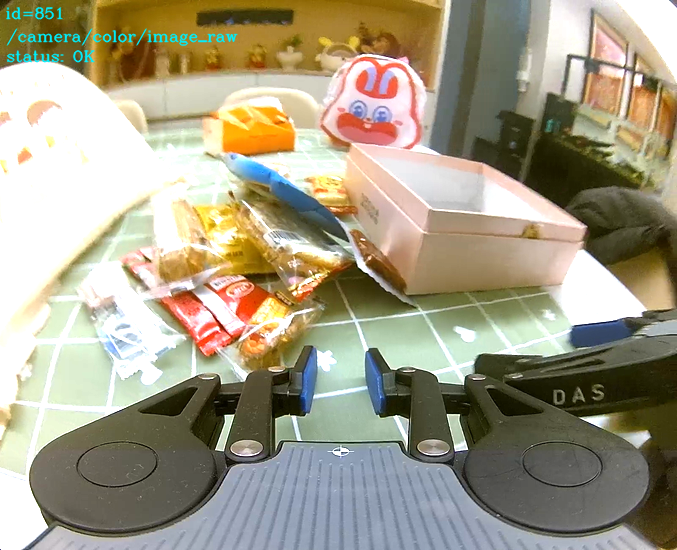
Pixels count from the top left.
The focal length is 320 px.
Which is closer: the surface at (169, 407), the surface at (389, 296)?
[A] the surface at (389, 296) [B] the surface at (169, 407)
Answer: [B] the surface at (169, 407)
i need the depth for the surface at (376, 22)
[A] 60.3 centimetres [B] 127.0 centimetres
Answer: [B] 127.0 centimetres
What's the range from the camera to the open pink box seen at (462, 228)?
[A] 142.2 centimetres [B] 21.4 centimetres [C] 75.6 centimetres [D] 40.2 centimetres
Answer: [B] 21.4 centimetres
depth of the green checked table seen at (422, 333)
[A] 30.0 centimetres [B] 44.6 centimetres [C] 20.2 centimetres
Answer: [C] 20.2 centimetres
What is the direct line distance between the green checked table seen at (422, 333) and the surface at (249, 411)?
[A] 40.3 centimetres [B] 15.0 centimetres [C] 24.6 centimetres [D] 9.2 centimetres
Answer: [B] 15.0 centimetres
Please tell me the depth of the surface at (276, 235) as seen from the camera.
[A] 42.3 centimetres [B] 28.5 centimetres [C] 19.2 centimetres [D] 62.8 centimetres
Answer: [C] 19.2 centimetres
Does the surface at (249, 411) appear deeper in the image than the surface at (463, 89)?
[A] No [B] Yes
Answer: [A] No
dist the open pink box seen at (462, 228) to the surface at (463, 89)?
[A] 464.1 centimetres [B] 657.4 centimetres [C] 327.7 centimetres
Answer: [C] 327.7 centimetres
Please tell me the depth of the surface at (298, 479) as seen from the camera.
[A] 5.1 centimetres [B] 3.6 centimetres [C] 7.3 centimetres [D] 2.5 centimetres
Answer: [A] 5.1 centimetres
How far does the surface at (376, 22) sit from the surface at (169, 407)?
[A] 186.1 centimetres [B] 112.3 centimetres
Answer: [A] 186.1 centimetres
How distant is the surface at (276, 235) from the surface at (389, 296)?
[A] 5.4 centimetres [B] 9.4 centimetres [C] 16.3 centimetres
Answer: [B] 9.4 centimetres
